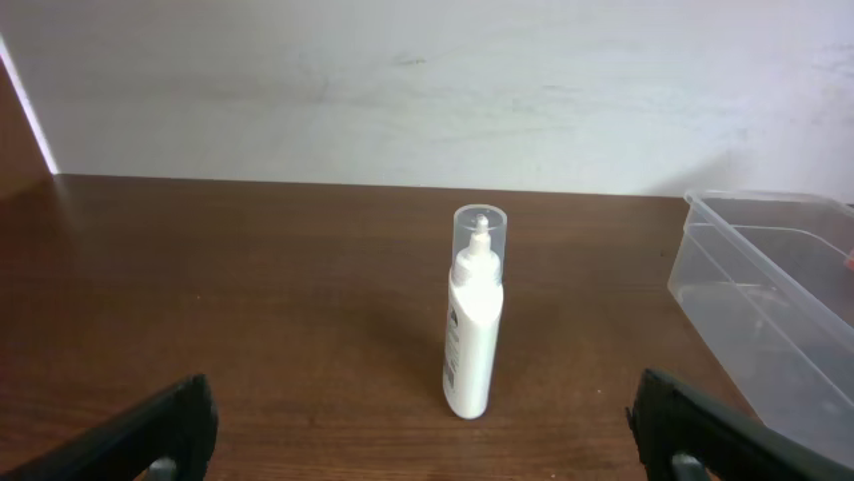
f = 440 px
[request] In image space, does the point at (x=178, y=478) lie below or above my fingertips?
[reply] In the photo, the point at (x=178, y=478) is below the fingertips.
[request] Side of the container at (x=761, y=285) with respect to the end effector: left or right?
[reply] Confirmed: right.
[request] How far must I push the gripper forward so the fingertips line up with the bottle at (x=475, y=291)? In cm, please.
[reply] Around 13.7 centimetres forward.
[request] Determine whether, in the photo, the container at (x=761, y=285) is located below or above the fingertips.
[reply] The container at (x=761, y=285) appears above the fingertips in the photo.
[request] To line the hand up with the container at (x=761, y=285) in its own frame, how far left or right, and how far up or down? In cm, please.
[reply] It's 22.5 centimetres right and 8.2 centimetres down.
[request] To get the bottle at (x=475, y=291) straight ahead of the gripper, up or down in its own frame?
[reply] The gripper should go down.
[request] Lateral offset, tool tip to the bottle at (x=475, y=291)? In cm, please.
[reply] 2.7 centimetres right, roughly.
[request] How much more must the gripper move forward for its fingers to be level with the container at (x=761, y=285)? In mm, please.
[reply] Close to 177 millimetres.
